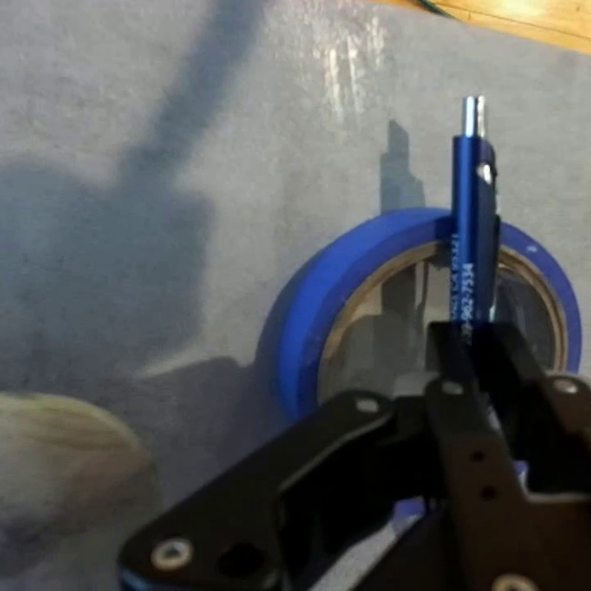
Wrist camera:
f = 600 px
Q: What would a ruler say the pen is, lengthwise?
(A) 6.2 cm
(B) 2.1 cm
(C) 3.6 cm
(D) 10.7 cm
A: (A) 6.2 cm
Q: width of the pen? Answer in cm.
A: 1.2 cm
Q: Camera-to-pen range?
(A) 15.8 cm
(B) 8.6 cm
A: (A) 15.8 cm
